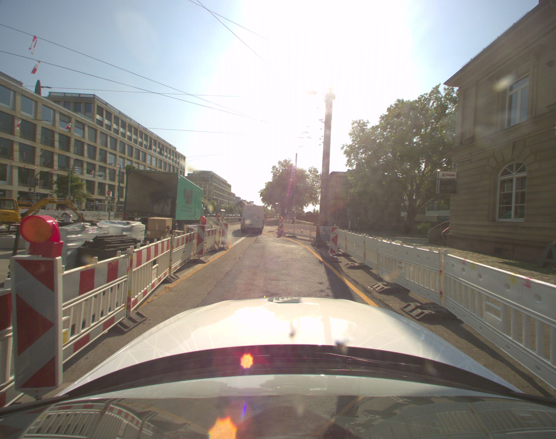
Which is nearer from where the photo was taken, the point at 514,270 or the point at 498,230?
the point at 514,270

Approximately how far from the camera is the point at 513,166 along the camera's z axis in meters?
9.66

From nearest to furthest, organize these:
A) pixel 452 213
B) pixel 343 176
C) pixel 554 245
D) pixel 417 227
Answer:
pixel 554 245, pixel 452 213, pixel 417 227, pixel 343 176

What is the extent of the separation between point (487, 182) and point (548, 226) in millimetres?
3229

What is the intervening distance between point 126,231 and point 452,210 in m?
16.2

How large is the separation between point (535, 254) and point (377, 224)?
1270 inches

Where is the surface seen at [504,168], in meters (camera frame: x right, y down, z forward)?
(10.75, -2.38, 10.06)

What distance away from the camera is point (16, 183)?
105 ft

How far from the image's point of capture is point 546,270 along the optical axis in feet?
23.1

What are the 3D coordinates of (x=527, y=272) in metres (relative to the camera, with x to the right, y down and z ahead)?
(8.02, 1.75, 6.80)

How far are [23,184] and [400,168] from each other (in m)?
58.2

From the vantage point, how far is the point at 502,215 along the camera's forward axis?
10.2 metres

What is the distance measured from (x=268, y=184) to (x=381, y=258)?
63389mm

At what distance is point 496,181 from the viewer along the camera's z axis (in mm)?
10328

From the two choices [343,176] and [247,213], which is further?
[343,176]

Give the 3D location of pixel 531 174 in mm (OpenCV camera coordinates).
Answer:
(10422, -1795, 8687)

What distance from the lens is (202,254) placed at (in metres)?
7.38

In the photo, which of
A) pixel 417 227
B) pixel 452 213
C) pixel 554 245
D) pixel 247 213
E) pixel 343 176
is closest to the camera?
pixel 554 245

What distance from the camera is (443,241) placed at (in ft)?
45.1

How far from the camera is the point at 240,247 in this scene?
10759mm

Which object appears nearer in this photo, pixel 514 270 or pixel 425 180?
pixel 514 270

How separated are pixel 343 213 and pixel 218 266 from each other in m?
35.9

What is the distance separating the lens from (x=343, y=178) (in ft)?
130
